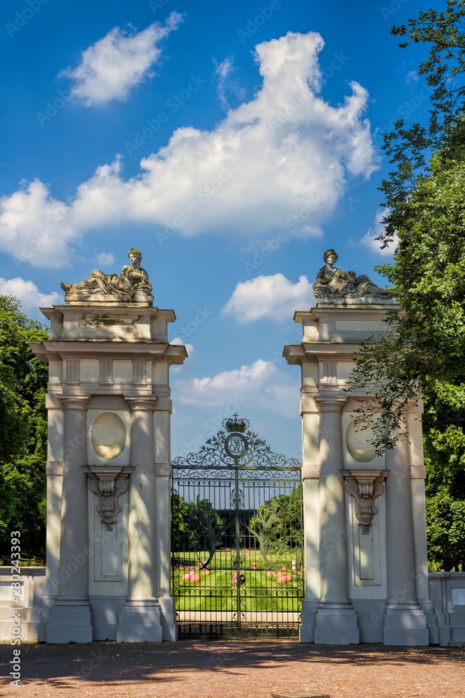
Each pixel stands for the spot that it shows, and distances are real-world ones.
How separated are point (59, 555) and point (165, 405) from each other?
10.9ft

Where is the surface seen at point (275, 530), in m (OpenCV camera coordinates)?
(0.82, 3.45, 15.04)

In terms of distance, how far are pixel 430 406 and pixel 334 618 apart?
8.35 meters

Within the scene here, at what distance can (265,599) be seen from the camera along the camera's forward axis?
15.6 m

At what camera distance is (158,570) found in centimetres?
1450

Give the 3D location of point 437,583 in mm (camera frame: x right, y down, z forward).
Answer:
(3725, 4263, 14391)

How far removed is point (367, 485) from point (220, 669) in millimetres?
4504

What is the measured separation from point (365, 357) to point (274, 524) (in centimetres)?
411

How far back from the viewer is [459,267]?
10.7 m

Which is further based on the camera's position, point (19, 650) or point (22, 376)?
point (22, 376)

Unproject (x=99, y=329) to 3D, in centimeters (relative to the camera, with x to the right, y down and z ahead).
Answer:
(-254, -37, 1509)

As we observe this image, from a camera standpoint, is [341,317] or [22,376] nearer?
[341,317]

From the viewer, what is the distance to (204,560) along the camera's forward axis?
593 inches

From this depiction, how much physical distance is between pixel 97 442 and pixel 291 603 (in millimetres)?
5484

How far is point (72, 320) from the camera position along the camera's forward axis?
15.1 meters

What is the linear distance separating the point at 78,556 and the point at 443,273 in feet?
26.9

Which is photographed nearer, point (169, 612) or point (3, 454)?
point (169, 612)

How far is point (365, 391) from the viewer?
14.7 metres

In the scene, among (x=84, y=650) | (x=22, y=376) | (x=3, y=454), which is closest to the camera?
(x=84, y=650)

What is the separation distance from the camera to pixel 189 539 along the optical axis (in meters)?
15.0

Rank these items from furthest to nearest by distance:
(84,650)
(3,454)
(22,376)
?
(22,376), (3,454), (84,650)

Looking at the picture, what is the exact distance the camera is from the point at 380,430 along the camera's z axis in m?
13.0

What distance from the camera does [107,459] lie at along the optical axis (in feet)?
48.9
